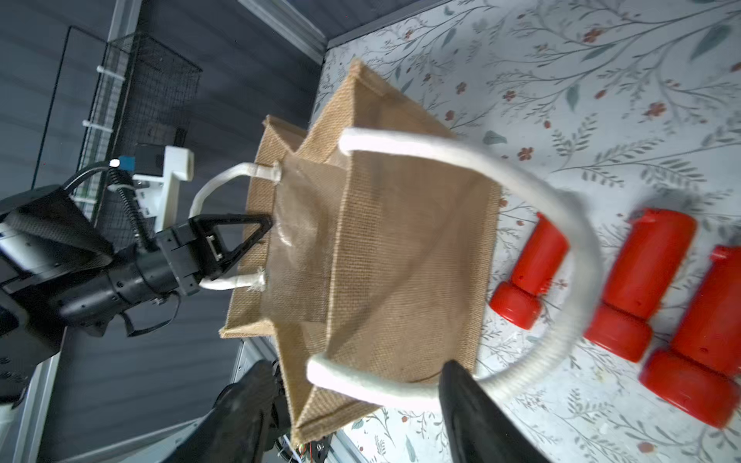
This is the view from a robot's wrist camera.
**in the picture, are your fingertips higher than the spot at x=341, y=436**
yes

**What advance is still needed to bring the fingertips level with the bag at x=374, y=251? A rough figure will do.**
~3 in

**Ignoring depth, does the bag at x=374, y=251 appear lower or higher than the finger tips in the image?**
higher

